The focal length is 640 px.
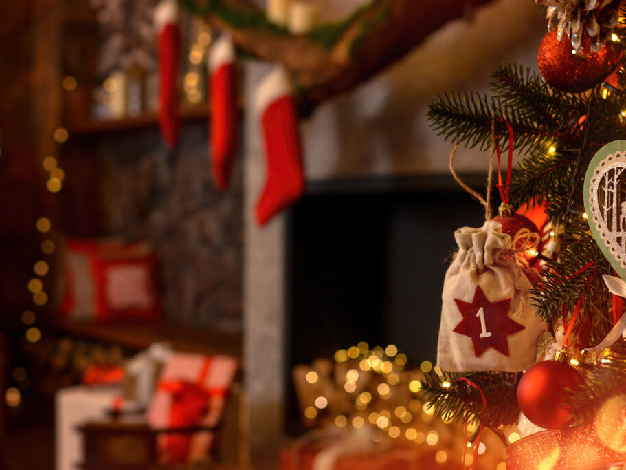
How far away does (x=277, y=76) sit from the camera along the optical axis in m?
2.10

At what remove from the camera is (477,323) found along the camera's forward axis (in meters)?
0.62

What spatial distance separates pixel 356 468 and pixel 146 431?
2.34ft

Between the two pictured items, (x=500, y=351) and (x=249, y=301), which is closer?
(x=500, y=351)

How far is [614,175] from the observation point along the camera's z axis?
53 cm

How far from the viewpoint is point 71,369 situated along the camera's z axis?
154 inches

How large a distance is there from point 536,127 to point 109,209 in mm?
3816

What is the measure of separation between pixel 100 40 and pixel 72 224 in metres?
1.19

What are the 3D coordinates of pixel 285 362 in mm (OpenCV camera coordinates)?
(-98, 458, 2300)

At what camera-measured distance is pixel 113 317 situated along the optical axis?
3574 mm

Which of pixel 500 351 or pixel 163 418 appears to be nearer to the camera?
pixel 500 351

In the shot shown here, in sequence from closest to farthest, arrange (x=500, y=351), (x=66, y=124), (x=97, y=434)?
(x=500, y=351) < (x=97, y=434) < (x=66, y=124)

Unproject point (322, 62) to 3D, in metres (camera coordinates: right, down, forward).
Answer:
(0.03, -0.53, 1.96)

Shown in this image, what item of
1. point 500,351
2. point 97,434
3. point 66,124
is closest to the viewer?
point 500,351

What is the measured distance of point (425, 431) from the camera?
6.81 feet

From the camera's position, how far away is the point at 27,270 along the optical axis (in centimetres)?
408

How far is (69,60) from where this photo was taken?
4.04m

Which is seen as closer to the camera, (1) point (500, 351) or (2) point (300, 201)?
(1) point (500, 351)

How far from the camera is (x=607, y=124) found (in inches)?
23.6

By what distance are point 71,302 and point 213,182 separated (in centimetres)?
111

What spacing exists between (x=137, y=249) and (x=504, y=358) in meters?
3.34

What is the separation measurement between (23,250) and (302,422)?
2577 mm

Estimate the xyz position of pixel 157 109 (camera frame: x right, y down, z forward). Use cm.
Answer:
(-86, -69, 355)
